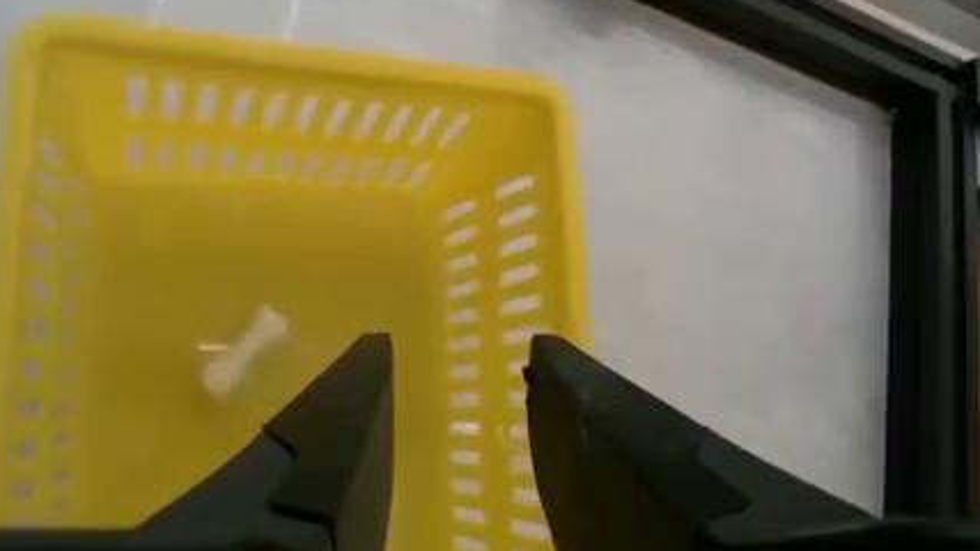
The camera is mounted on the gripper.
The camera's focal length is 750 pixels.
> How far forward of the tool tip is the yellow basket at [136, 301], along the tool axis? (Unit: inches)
2.7 inches
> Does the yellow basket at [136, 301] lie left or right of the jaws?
left
